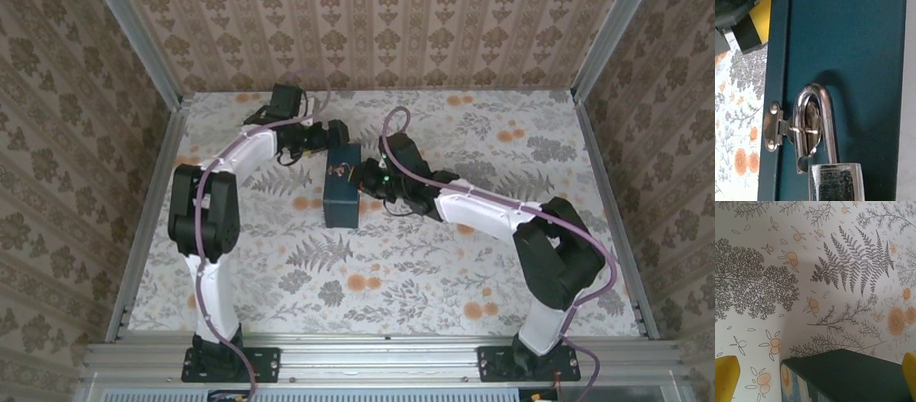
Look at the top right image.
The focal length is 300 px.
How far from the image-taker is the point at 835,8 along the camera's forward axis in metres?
0.116

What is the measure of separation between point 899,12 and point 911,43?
1.3cm

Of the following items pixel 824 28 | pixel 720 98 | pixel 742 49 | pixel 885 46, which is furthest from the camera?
pixel 720 98

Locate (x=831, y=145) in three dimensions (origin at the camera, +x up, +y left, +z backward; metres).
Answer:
(-0.015, -0.005, -0.097)

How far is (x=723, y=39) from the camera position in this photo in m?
0.136

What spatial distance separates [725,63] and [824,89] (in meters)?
0.448

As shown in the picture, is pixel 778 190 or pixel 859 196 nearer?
pixel 859 196

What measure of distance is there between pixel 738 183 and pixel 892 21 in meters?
0.403

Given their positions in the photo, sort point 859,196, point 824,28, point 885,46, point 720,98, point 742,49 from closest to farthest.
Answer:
1. point 859,196
2. point 885,46
3. point 824,28
4. point 742,49
5. point 720,98

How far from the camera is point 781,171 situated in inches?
5.18

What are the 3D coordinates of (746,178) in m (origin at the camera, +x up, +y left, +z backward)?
(-0.111, 0.097, -0.428)

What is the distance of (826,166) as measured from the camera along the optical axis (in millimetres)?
79

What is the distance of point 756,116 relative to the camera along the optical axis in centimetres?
41.9

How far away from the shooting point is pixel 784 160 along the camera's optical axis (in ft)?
0.428

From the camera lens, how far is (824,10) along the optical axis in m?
0.121

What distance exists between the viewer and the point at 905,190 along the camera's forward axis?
0.331 feet

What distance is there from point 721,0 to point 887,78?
63mm

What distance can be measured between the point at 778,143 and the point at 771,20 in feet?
0.192

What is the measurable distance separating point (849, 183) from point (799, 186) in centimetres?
5.0

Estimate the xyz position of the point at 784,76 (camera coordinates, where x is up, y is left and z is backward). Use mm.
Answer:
(11, 13, -132)

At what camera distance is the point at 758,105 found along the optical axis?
419 millimetres

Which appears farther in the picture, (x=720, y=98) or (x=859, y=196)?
(x=720, y=98)

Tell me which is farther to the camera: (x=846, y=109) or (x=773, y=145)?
(x=773, y=145)
